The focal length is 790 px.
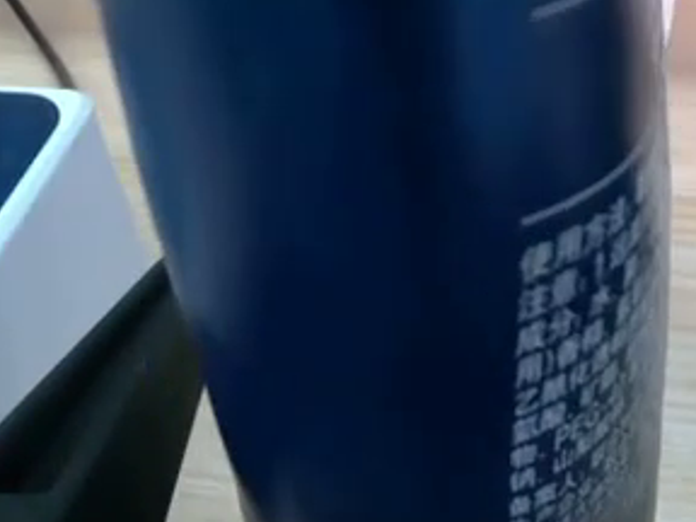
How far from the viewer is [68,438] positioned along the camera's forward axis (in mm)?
89

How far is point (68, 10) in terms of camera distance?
38.5 cm

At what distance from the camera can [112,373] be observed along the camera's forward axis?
0.096 meters

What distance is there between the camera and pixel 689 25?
327 mm

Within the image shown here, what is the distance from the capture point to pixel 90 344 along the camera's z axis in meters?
0.098

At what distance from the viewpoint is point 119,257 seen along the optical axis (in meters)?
0.175

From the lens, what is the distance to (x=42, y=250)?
0.489 feet

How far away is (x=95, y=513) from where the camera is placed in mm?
84
